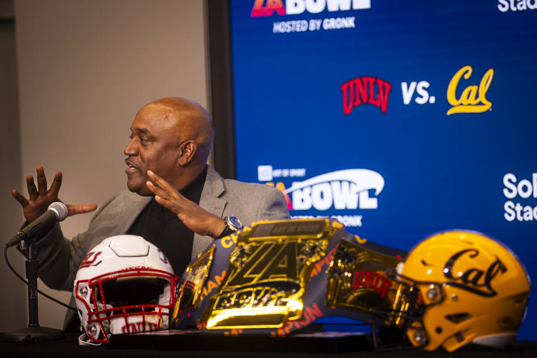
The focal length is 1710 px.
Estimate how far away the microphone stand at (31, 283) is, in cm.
417.3
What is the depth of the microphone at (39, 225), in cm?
424.9
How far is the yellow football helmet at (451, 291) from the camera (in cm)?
380.2
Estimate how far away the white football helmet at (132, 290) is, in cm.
408.9
